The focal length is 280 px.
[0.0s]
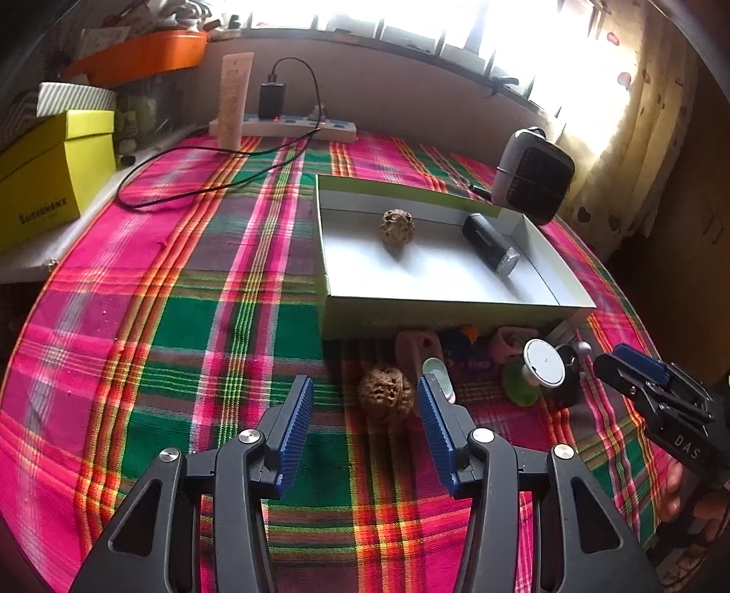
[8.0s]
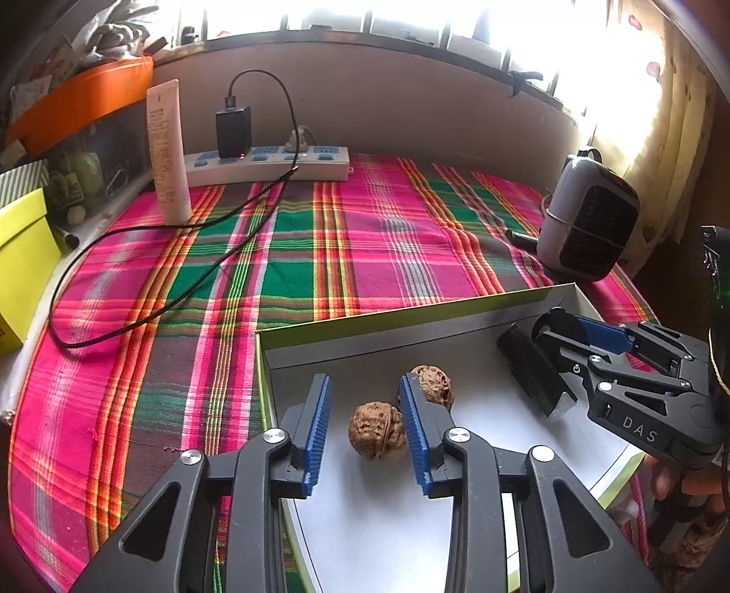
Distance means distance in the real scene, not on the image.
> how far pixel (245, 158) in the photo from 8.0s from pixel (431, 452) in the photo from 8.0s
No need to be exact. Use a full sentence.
The real-world distance between pixel (245, 158) in the photo from 8.0s and pixel (431, 452) in the photo from 8.0s is approximately 36 centimetres.
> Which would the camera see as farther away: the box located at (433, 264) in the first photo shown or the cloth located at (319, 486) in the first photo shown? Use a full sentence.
Between the cloth located at (319, 486) in the first photo shown and the box located at (433, 264) in the first photo shown, the one that lies farther from the camera is the box.
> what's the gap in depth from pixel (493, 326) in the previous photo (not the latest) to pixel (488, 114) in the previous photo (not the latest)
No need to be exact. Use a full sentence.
With pixel (493, 326) in the previous photo (not the latest) set to zero depth, pixel (488, 114) in the previous photo (not the latest) sits at 35 centimetres.
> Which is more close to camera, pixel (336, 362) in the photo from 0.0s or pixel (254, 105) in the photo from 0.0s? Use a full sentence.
Of the two, pixel (336, 362) in the photo from 0.0s and pixel (254, 105) in the photo from 0.0s, the one nearest the camera is pixel (336, 362) in the photo from 0.0s.
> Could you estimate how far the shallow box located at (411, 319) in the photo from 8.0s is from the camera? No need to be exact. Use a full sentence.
In camera coordinates, the shallow box located at (411, 319) in the photo from 8.0s has a depth of 15 centimetres.
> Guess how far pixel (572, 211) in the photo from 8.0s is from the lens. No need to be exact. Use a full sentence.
The camera sees pixel (572, 211) in the photo from 8.0s at a depth of 20 centimetres.
